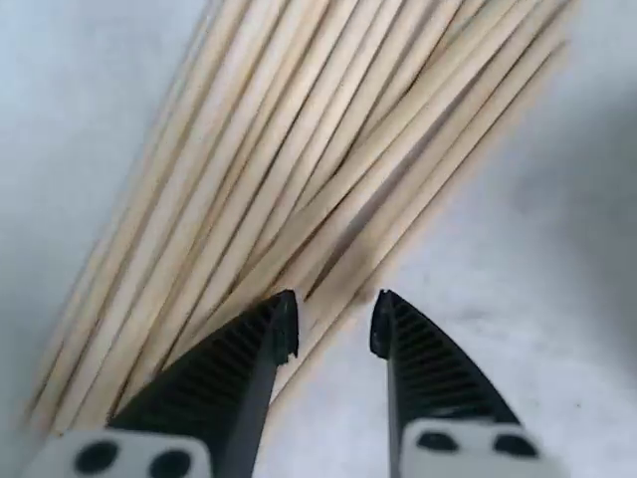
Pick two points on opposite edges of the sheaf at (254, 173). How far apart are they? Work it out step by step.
Physical span ≈ 9.1 cm
Endpoints: (165, 101), (380, 275)
Apparent span = √((380 − 165)² + (275 − 101)²) = 277 px
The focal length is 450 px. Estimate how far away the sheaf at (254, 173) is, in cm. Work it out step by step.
Depth = focal length × physical span ÷ apparent span = 450 × 9.1 ÷ 277 = 14.8 cm
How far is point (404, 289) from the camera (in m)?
0.153
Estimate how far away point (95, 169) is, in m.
0.154
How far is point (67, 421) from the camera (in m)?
0.158
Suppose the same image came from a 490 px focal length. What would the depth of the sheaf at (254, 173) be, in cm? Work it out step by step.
Depth = focal length × physical span ÷ apparent span = 490 × 9.1 ÷ 277 = 16.1 cm
